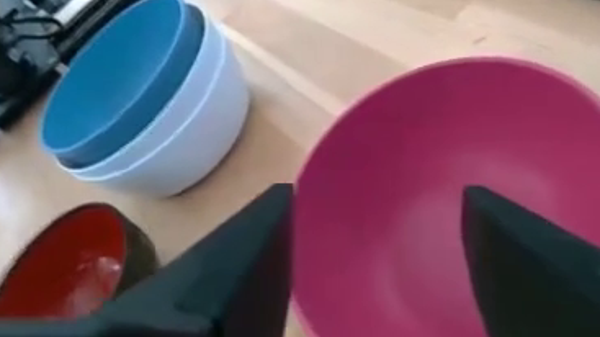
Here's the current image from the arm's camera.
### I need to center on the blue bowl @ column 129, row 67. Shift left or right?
left

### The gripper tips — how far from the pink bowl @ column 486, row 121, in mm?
about 167 millimetres

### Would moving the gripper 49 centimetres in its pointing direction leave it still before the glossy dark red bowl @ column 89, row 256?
no

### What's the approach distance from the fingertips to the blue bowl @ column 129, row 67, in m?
about 0.326 metres

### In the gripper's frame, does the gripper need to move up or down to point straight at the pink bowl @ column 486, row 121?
down

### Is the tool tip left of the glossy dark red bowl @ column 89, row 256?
no

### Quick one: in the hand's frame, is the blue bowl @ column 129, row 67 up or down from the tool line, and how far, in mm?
56 millimetres down

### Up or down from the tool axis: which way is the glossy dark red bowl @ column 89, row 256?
down

